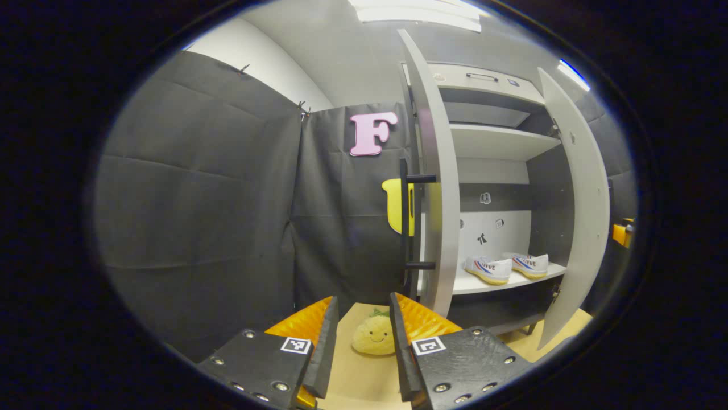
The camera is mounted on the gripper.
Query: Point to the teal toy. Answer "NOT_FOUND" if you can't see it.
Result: NOT_FOUND
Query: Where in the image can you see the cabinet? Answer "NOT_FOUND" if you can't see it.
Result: (x=489, y=143)
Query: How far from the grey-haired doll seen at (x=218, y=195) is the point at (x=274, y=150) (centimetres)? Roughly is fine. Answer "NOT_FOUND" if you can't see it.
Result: NOT_FOUND
